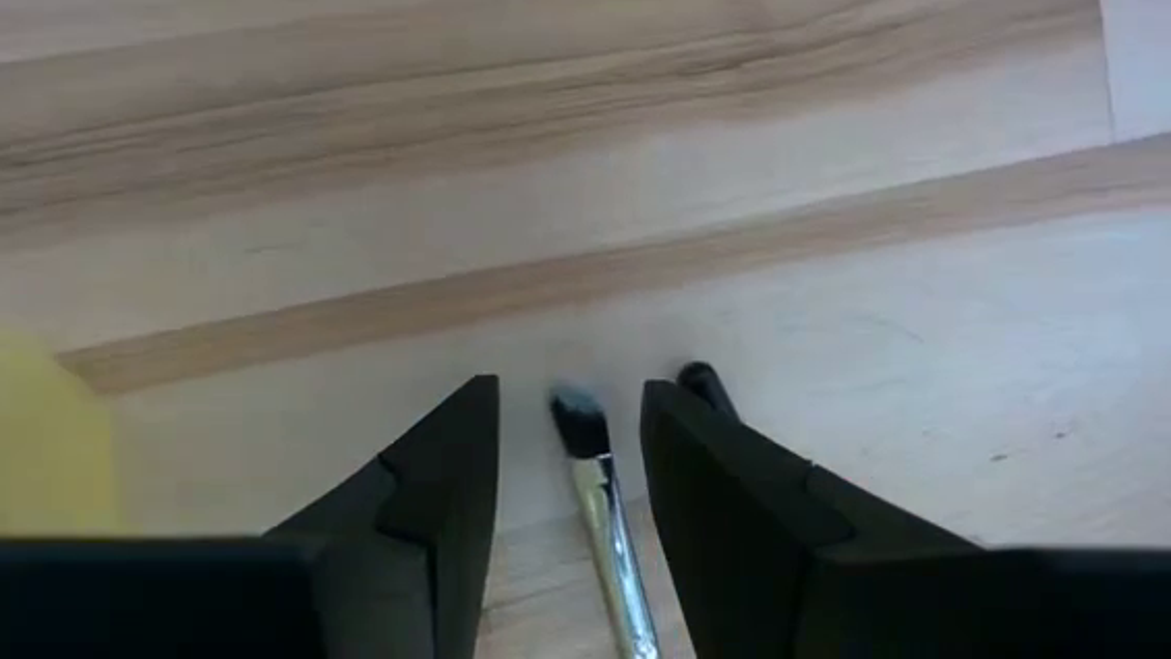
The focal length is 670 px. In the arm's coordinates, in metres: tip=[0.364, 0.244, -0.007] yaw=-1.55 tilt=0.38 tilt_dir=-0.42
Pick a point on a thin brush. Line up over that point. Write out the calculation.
Thin brush: pixel (595, 504)
Where the gripper would land: (566, 399)
Gap right in the image ≈ 0.005 m
Gap up in the image ≈ -0.018 m
Image right, in the arm's axes = (cos(yaw), sin(yaw)) = (cos(-1.55), sin(-1.55)) = (0.021, -1.000)
Image up, in the arm's axes = (-sin(yaw), cos(yaw)) = (1.000, 0.021)
Move = gap right * image right + gap up * image up = 0.005 * (0.021, -1.000) + (-0.018) * (1.000, 0.021) = (-0.018, -0.005) m
Goal = tip + move = (0.364, 0.244) + (-0.018, -0.005) = (0.346, 0.239) m
Distance to move = sqrt((-0.018)^2 + (-0.005)^2) = 0.019 m
Lined up to begin with (within 0.02 m)? 0.019 < 0.02, so yes
